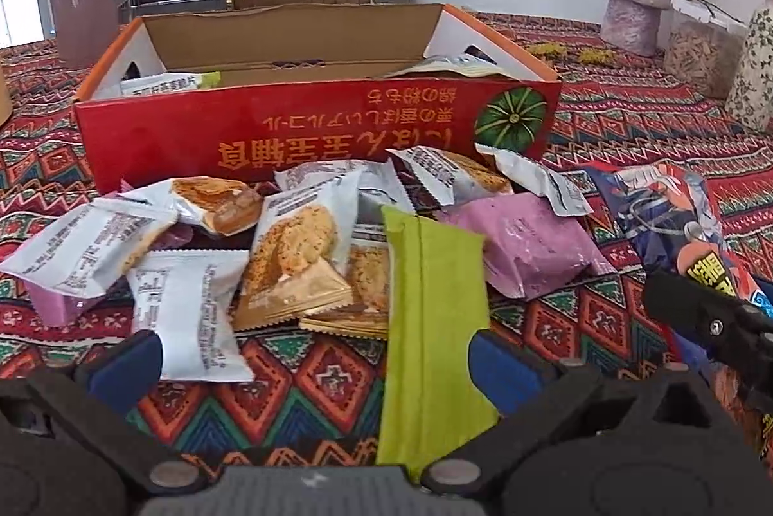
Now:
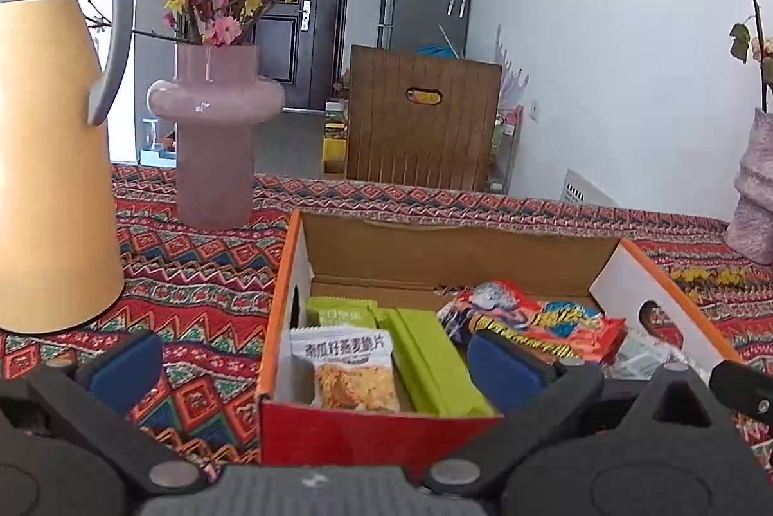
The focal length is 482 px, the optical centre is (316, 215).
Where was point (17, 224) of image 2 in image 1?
out of view
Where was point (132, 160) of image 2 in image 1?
hidden
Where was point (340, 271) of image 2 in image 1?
[188, 62]
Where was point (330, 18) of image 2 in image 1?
out of view
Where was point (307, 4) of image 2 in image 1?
out of view
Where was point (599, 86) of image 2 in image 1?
out of view
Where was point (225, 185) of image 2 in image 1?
[93, 24]
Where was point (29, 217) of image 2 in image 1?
out of view
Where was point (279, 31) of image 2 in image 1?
out of view
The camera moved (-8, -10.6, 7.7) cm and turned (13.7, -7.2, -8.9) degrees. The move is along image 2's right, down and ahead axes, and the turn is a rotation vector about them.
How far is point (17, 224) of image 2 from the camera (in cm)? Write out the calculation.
Match in image 1: out of view, so can't triangulate
Depth ≈ 29.2 cm
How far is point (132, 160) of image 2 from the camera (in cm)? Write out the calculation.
Match in image 1: hidden, so can't triangulate
Depth ≈ 280.1 cm
